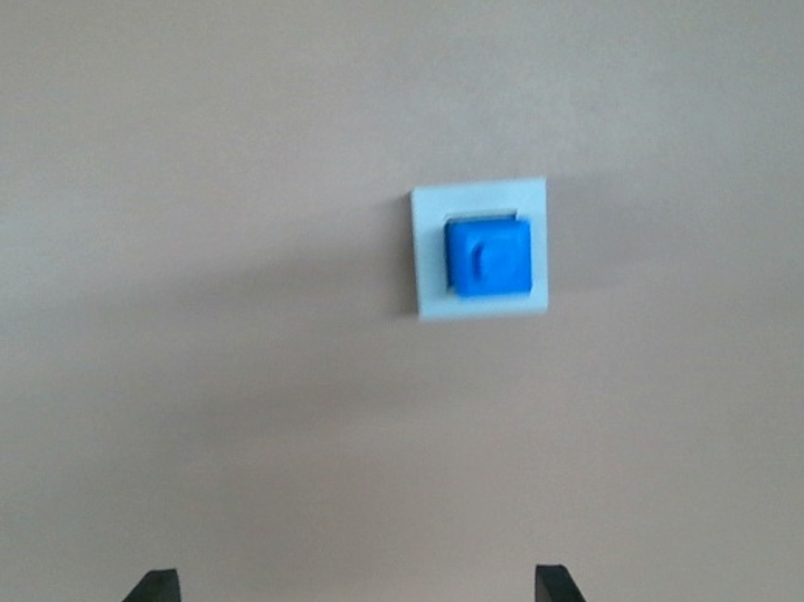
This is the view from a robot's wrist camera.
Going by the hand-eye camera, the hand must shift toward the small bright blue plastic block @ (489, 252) up.
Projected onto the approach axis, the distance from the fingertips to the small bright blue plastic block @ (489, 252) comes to 25.2 cm.
